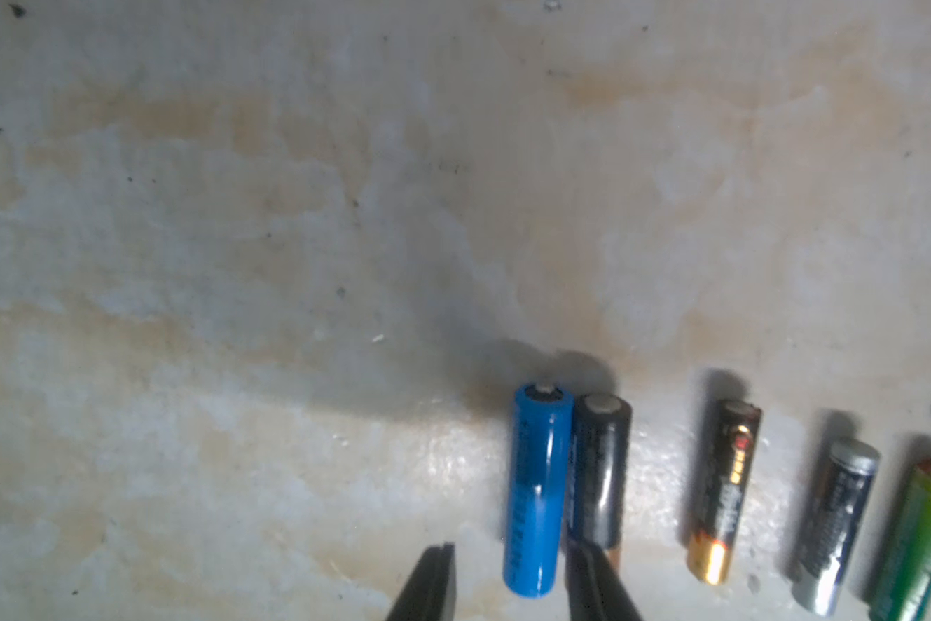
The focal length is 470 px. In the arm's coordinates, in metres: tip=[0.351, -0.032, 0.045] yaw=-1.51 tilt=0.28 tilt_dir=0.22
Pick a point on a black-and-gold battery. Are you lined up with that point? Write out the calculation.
Black-and-gold battery: at (603, 415)
Spot straight below the gripper: (527, 515)
Offset right in the picture ≈ 0.017 m
Offset up in the picture ≈ 0.024 m
Picture right, in the arm's axes = (cos(yaw), sin(yaw)) = (cos(-1.51), sin(-1.51)) = (0.061, -0.998)
Picture up, in the arm's axes = (-sin(yaw), cos(yaw)) = (0.998, 0.061)
Move = offset right × picture right + offset up × picture up = 0.017 × (0.061, -0.998) + 0.024 × (0.998, 0.061) = (0.025, -0.016) m
Target = tip + move = (0.351, -0.032) + (0.025, -0.016) = (0.376, -0.048) m
Length of the move = √(0.025² + (-0.016)²) = 0.030 m
Lined up (within 0.02 m)? 0.030 ≥ 0.02, so no
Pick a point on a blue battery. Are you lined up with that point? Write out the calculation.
Blue battery: at (542, 424)
Spot straight below the gripper: (527, 515)
Offset right in the picture ≈ 0.003 m
Offset up in the picture ≈ 0.023 m
Picture right, in the arm's axes = (cos(yaw), sin(yaw)) = (cos(-1.51), sin(-1.51)) = (0.061, -0.998)
Picture up, in the arm's axes = (-sin(yaw), cos(yaw)) = (0.998, 0.061)
Move = offset right × picture right + offset up × picture up = 0.003 × (0.061, -0.998) + 0.023 × (0.998, 0.061) = (0.023, -0.002) m
Target = tip + move = (0.351, -0.032) + (0.023, -0.002) = (0.374, -0.034) m
Length of the move = √(0.023² + (-0.002)²) = 0.023 m
Lined up (within 0.02 m)? 0.023 ≥ 0.02, so no
